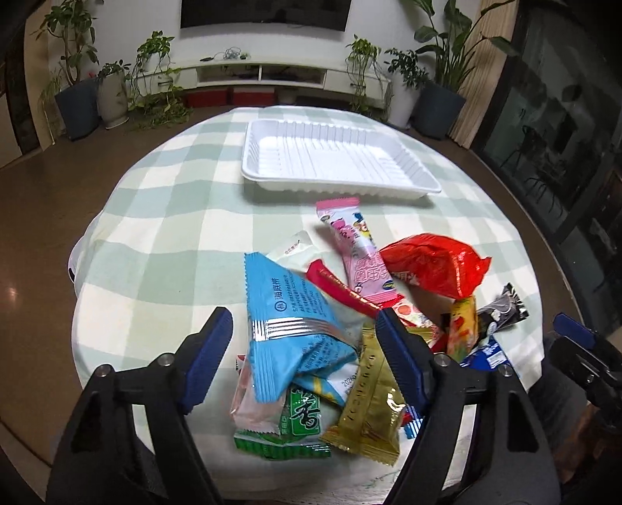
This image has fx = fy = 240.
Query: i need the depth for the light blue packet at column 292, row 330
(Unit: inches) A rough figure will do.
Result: 4 inches from the camera.
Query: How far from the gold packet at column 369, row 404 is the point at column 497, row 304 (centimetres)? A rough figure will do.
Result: Somewhere around 18 centimetres.
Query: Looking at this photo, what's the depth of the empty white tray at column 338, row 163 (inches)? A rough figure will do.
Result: 14 inches from the camera.
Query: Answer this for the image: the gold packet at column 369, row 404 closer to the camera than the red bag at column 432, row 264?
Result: yes
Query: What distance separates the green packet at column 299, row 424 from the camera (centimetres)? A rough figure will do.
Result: The camera is 12 centimetres from the green packet at column 299, row 424.
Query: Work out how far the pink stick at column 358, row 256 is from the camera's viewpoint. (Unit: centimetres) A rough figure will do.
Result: I'd estimate 22 centimetres.
